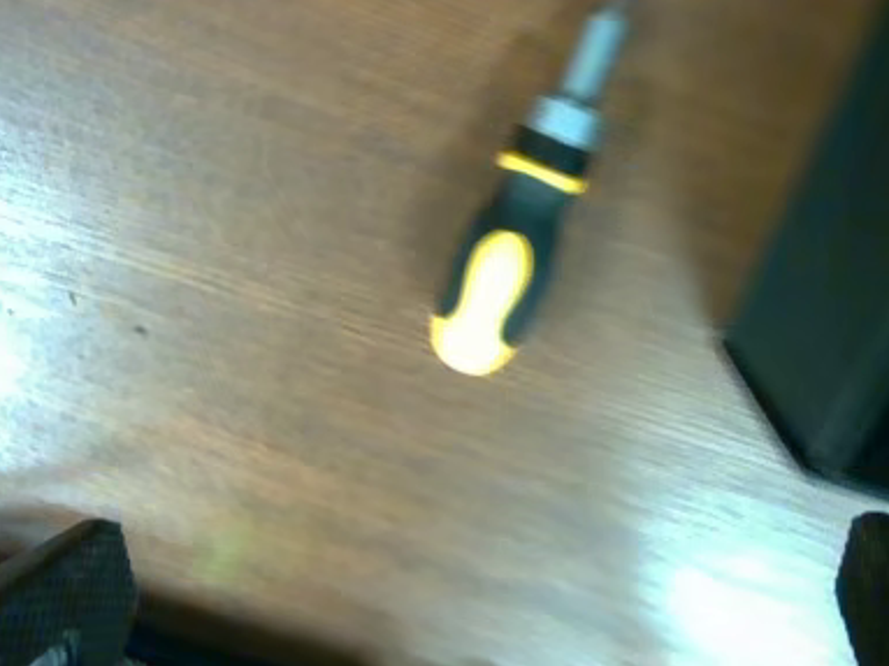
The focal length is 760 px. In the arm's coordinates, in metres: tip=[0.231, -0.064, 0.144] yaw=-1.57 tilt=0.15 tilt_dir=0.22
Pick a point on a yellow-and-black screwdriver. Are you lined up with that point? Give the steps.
Yellow-and-black screwdriver: pixel (509, 261)
Going straight down, the gripper lands at: (503, 276)
Gap right in the picture ≈ 0.001 m
Gap up in the picture ≈ 0.004 m
Picture right, in the arm's axes = (cos(yaw), sin(yaw)) = (cos(-1.57), sin(-1.57)) = (0.001, -1.000)
Picture up, in the arm's axes = (-sin(yaw), cos(yaw)) = (1.000, 0.001)
Move = gap right · picture right + gap up · picture up = 0.001 · (0.001, -1.000) + 0.004 · (1.000, 0.001) = (0.004, -0.001) m
Goal = tip + move = (0.231, -0.064) + (0.004, -0.001) = (0.235, -0.065) m
Distance to move = √(0.004² + (-0.001)²) = 0.004 m
Lined up (within 0.02 m)? 0.004 < 0.02, so yes
